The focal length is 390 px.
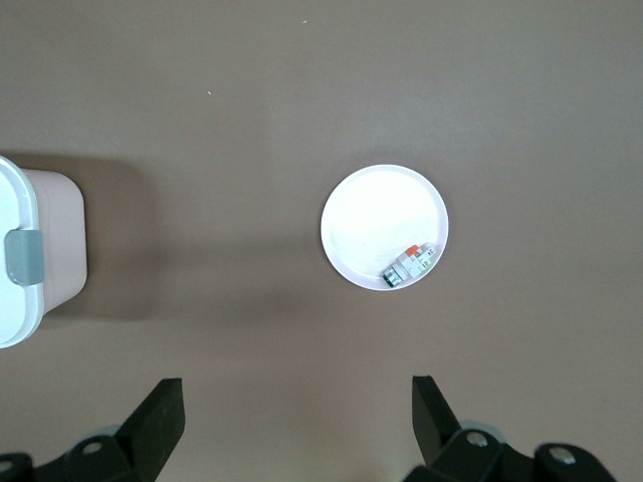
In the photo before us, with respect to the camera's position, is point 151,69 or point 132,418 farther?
point 151,69

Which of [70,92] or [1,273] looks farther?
[70,92]

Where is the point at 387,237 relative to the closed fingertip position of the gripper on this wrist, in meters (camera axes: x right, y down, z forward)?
(0.105, -0.067, 0.417)

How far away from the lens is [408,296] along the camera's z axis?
59.8cm

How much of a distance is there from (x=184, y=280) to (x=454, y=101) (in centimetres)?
48.3

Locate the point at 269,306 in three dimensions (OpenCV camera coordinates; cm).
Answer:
(-8.5, 10.0, 60.9)

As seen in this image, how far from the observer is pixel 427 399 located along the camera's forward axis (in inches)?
5.05

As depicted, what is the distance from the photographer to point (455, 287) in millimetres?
592

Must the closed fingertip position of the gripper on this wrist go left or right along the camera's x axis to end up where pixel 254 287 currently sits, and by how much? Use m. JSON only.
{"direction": "left", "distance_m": 0.097}

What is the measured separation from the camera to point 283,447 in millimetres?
649

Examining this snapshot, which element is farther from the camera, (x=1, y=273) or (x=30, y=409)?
(x=30, y=409)

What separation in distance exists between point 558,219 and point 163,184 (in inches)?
23.23

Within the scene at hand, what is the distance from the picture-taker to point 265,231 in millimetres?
590

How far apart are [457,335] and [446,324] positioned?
26 mm

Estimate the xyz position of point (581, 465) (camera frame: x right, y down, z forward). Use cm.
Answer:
(6.1, 5.3, 9.1)

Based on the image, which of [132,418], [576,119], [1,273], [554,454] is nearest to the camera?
[554,454]

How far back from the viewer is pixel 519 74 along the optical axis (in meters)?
0.539

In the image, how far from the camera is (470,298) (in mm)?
594

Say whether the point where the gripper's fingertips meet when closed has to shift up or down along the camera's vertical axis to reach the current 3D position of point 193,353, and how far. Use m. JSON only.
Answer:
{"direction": "down", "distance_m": 0.121}

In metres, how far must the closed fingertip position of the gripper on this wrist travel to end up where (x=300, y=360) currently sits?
0.477

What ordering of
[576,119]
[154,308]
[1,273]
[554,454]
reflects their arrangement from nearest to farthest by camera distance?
[554,454]
[1,273]
[576,119]
[154,308]

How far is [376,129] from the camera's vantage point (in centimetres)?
55.9

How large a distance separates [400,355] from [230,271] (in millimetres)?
298

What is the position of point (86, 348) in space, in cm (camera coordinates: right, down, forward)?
(-39.0, 17.5, 63.4)

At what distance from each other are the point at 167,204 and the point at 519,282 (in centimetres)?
54.8

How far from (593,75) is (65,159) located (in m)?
0.774

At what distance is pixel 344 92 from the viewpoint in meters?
0.552
